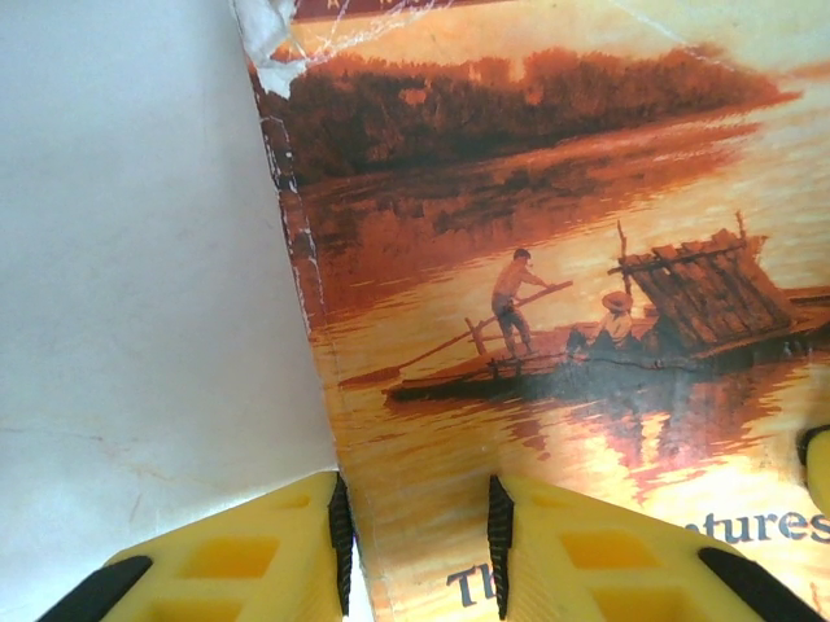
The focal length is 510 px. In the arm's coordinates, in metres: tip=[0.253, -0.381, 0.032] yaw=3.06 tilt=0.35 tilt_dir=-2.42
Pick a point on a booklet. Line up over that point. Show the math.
Booklet: at (554, 206)
Going straight down, the gripper lands at: (424, 499)
Error right in the picture ≈ 0.020 m
Error up in the picture ≈ 0.053 m
Picture right, in the arm's axes = (cos(yaw), sin(yaw)) = (cos(3.06), sin(3.06)) = (-0.997, 0.082)
Picture up, in the arm's axes = (-sin(yaw), cos(yaw)) = (-0.082, -0.997)
Move = error right * picture right + error up * picture up = 0.020 * (-0.997, 0.082) + 0.053 * (-0.082, -0.997) = (-0.024, -0.051) m
Target = tip + move = (0.253, -0.381) + (-0.024, -0.051) = (0.229, -0.432) m
Distance to move = sqrt((-0.024)^2 + (-0.051)^2) = 0.056 m
Already lined up (within 0.02 m)? 0.056 >= 0.02, so no
